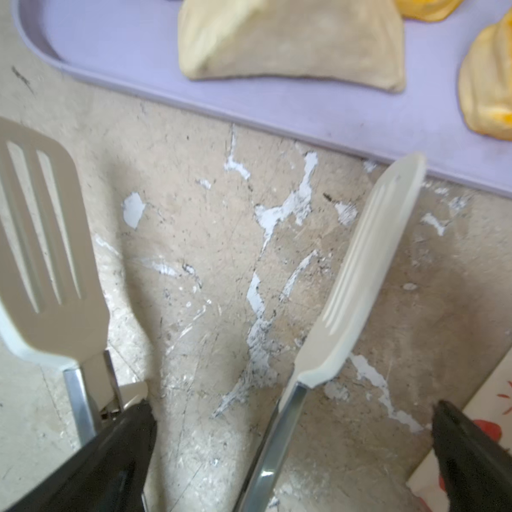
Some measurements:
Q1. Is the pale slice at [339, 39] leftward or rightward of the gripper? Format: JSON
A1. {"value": "right"}

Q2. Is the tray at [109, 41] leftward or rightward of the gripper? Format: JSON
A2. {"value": "left"}

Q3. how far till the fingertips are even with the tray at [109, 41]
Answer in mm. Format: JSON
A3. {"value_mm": 130}

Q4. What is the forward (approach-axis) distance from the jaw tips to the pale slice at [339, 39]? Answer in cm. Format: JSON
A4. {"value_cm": 11.6}

